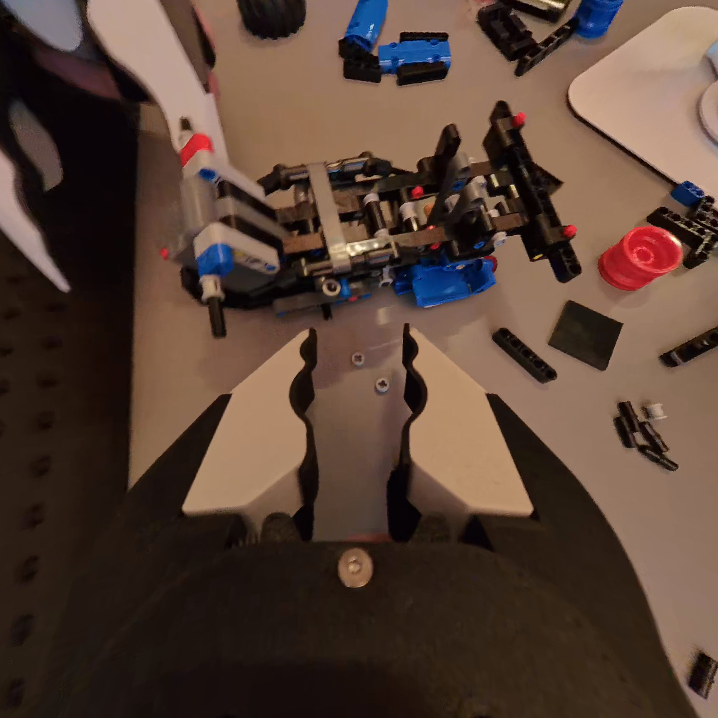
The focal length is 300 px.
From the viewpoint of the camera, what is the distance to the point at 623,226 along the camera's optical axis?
0.643 ft

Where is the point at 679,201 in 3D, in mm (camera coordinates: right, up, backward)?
(211, 104, -199)

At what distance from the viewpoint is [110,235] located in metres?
0.188

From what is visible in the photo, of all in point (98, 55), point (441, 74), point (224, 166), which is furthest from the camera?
point (441, 74)

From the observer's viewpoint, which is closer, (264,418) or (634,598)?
(634,598)

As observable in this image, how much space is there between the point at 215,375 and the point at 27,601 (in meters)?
0.119

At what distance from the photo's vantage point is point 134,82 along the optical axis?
0.406 ft

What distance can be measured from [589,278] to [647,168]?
0.334 ft

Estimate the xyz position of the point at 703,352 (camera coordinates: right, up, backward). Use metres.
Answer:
(0.196, 0.004, -0.171)

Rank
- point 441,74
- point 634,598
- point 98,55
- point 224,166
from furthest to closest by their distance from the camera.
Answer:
1. point 441,74
2. point 98,55
3. point 224,166
4. point 634,598

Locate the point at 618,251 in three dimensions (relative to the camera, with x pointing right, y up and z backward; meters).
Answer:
(0.150, 0.062, -0.174)

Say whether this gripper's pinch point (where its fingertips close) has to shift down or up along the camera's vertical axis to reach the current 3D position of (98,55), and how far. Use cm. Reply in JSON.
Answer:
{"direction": "up", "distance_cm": 12.4}

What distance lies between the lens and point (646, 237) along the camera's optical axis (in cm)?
17.5

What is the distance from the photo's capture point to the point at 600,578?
0.052 meters

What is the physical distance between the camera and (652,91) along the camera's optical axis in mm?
223

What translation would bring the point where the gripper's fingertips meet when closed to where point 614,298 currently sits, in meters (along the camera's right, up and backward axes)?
(0.154, 0.021, -0.030)

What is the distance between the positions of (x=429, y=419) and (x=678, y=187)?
0.833 feet

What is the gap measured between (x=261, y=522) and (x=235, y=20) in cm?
39.5

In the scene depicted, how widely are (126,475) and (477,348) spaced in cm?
20.4

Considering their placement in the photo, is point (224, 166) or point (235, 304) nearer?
point (224, 166)

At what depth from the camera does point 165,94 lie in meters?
0.122

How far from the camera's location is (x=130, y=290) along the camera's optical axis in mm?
189

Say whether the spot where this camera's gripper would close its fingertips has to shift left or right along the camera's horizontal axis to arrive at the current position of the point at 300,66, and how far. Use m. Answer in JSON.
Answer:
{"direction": "left", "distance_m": 0.048}

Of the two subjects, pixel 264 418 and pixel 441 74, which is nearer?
pixel 264 418

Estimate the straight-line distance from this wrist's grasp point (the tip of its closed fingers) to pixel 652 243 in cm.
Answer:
18.0

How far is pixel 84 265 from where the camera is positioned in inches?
6.91

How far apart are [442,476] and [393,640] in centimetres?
3.2
